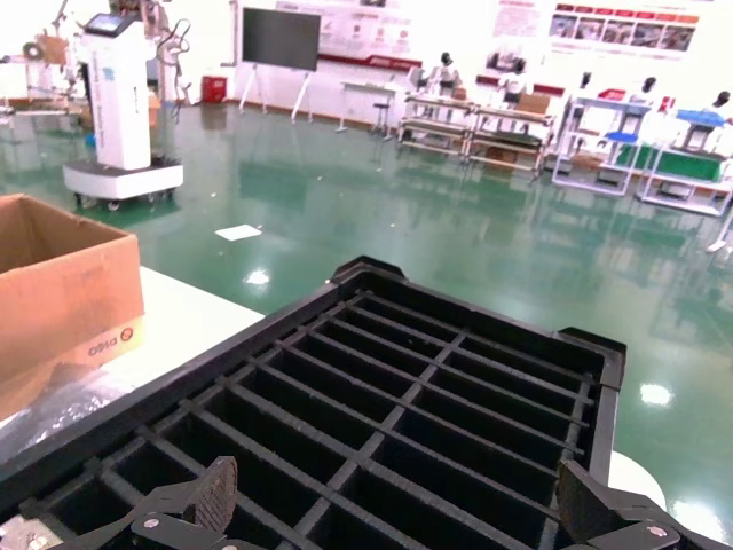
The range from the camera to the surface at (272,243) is 286.0 centimetres.
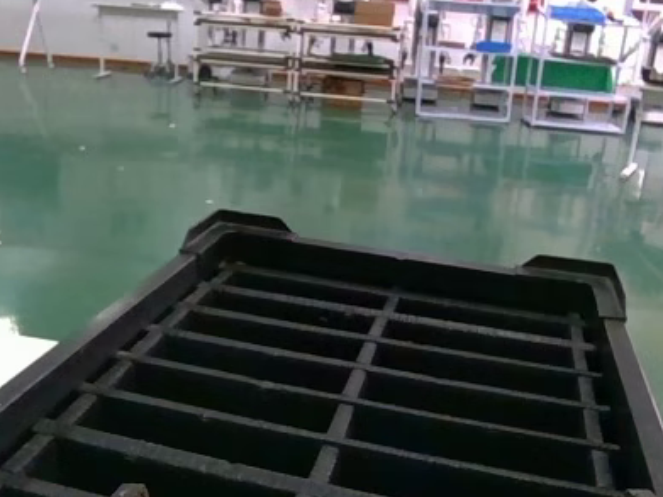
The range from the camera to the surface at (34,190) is 340.0 centimetres.
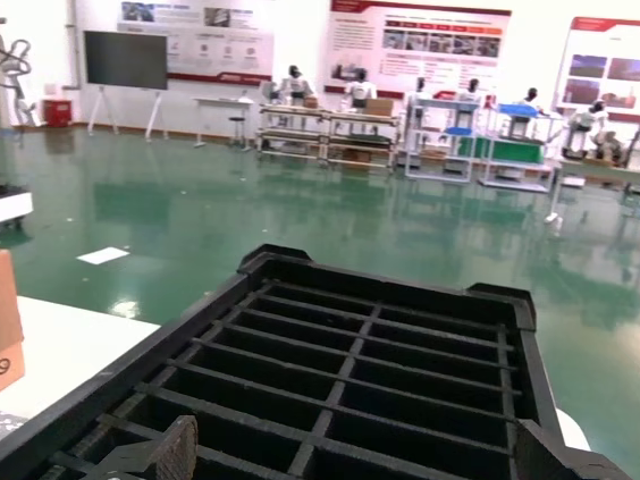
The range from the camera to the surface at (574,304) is 271.6 centimetres.
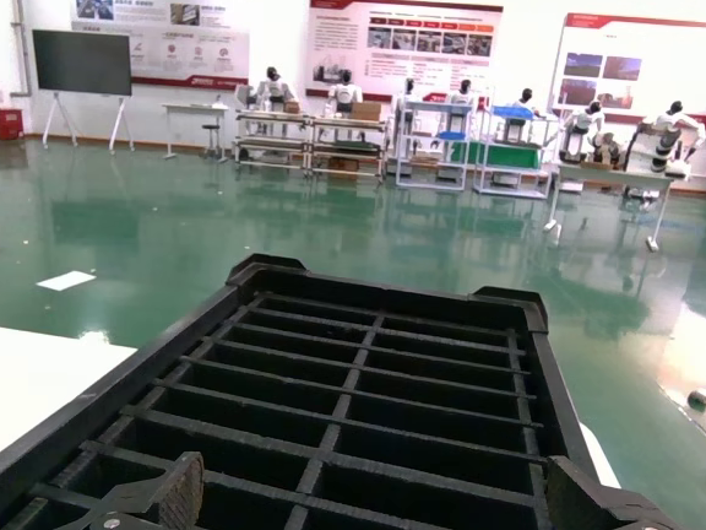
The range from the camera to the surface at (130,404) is 35.0 centimetres.
